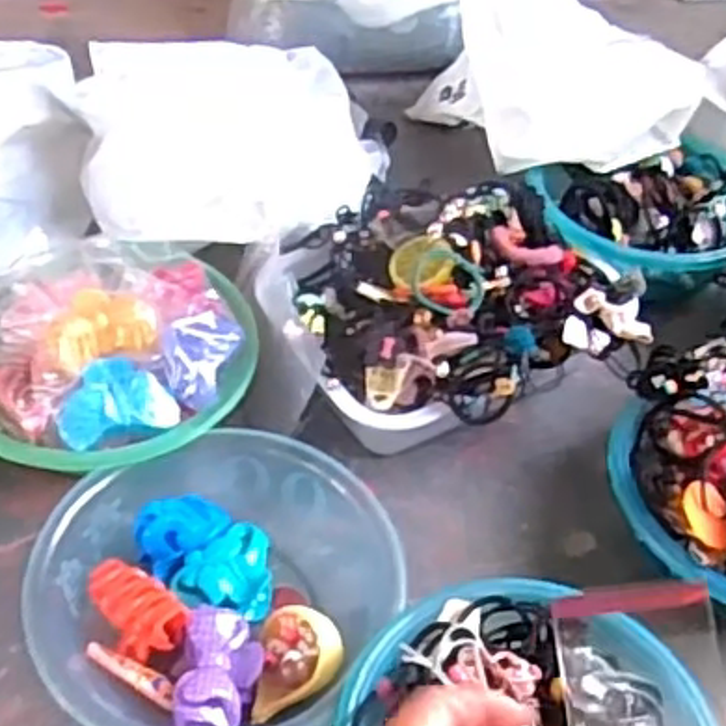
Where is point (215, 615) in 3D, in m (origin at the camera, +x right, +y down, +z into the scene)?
(-0.100, 0.170, 0.708)

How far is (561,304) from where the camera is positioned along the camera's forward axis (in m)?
0.827

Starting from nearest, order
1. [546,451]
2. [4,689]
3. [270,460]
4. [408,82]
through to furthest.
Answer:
1. [4,689]
2. [270,460]
3. [546,451]
4. [408,82]

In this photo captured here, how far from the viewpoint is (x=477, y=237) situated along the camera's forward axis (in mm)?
837

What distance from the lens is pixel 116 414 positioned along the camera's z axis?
0.747m

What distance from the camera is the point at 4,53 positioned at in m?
1.084

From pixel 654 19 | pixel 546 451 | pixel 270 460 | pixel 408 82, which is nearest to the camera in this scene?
pixel 270 460

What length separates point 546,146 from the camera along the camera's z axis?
40.10 inches

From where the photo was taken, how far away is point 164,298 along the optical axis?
0.811 m

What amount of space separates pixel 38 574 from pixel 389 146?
1.977 ft

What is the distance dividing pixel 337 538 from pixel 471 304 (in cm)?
20.4

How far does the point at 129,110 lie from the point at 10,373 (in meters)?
0.312

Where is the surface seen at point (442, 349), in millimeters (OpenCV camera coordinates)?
(60, -11, 789)

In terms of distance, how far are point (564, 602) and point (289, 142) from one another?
55.0cm

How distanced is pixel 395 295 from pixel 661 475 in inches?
9.45

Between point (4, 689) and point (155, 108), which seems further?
point (155, 108)

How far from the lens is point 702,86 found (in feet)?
3.489

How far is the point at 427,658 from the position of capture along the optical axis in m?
0.637

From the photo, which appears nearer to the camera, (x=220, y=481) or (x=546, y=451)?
(x=220, y=481)

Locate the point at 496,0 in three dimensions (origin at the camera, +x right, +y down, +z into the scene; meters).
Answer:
(0.129, -0.351, 1.013)

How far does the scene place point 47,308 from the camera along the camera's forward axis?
809mm

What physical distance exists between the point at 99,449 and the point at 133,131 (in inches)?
13.60

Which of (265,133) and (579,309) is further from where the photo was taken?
(265,133)
